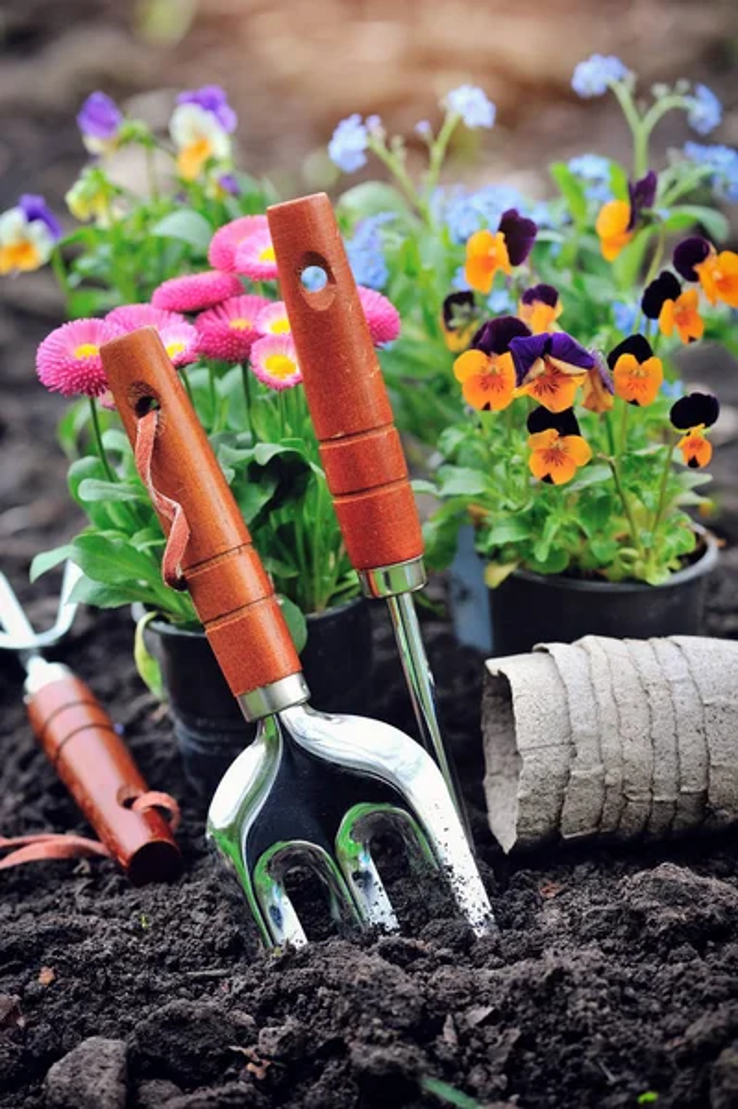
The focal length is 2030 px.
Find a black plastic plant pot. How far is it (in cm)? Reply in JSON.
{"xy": [598, 607], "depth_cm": 81.0}
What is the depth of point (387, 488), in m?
0.71
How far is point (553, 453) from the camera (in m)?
0.75
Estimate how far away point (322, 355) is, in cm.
69.5
